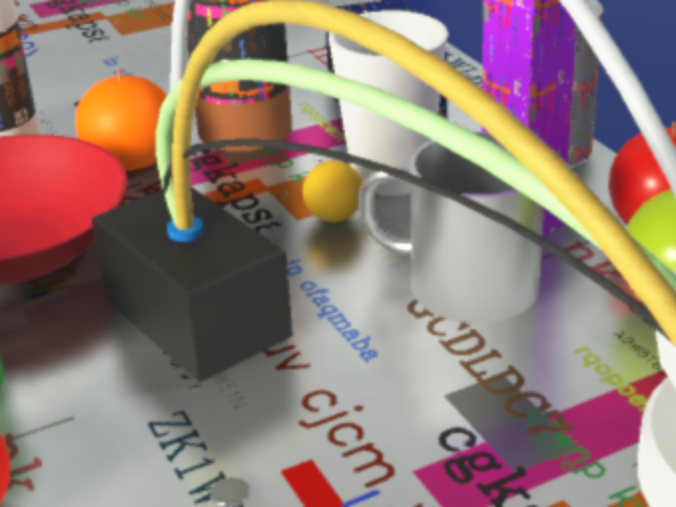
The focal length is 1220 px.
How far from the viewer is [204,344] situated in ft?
2.295

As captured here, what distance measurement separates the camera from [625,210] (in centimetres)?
79.7

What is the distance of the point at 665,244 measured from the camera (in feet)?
2.297

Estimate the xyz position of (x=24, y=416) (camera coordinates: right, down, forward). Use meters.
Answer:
(-0.176, 0.091, 0.695)

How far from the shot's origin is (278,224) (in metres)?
0.856

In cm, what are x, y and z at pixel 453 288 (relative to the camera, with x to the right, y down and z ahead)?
(7.0, 2.1, 73.9)

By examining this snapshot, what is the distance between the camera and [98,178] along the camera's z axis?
864 millimetres

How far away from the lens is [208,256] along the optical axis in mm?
706

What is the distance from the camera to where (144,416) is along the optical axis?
69.0 cm

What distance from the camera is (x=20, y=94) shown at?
903 mm

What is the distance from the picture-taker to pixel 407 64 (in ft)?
1.408
